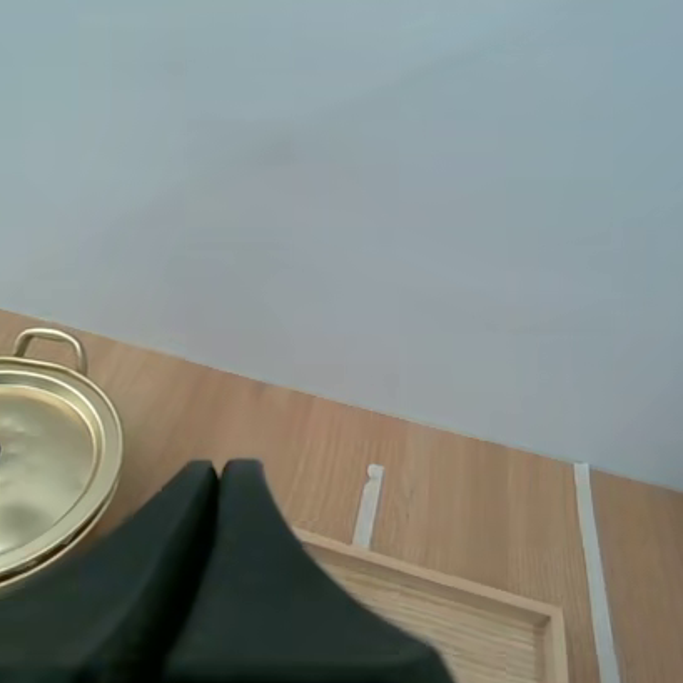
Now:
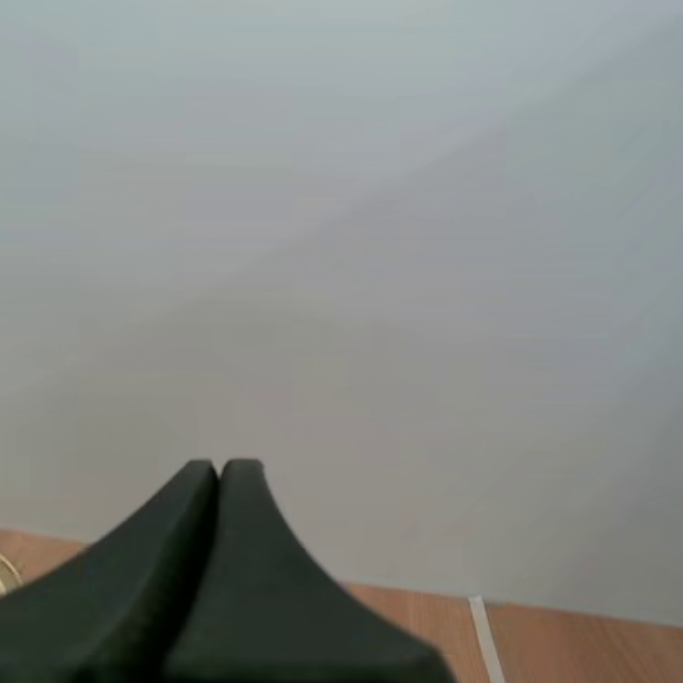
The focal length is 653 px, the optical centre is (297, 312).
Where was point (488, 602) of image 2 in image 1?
[595, 470]
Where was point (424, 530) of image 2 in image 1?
[540, 395]
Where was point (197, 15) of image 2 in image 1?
out of view
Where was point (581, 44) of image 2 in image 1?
out of view
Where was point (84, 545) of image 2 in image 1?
[182, 362]
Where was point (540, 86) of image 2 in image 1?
out of view
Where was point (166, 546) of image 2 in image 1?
on the gripper
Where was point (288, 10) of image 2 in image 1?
out of view
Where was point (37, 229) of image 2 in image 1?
[126, 22]
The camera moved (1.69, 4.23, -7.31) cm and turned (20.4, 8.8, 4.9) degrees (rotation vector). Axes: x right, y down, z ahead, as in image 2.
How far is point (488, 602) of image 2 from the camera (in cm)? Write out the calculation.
Same point in image 1: (595, 470)
Lens distortion: small
Corrected for the turn = (595, 470) rotated by (-20.4, -8.8, -4.9) degrees = (540, 705)
Shift in y = 705 − 602 = 103 px
Pixels from centre = 705 − 312 = 393 px
Depth = (focal length × move down − pixels from centre × move ahead) ÷ shift = (653 × 4.23 − 393 × (-7.31)) ÷ 103 = (2762.19 − (-2872.83)) ÷ 103 = 5635.02 ÷ 103 = 54.7 cm
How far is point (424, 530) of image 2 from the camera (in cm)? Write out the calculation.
Same point in image 1: (540, 395)
Lens distortion: small
Corrected for the turn = (540, 395) rotated by (-20.4, -8.8, -4.9) degrees = (467, 624)
Shift in y = 624 − 530 = 94 px
Pixels from centre = 624 − 312 = 312 px
Depth = (focal length × move down − pixels from centre × move ahead) ÷ shift = (653 × 4.23 − 312 × (-7.31)) ÷ 94 = (2762.19 − (-2280.72)) ÷ 94 = 5042.91 ÷ 94 = 53.6 cm
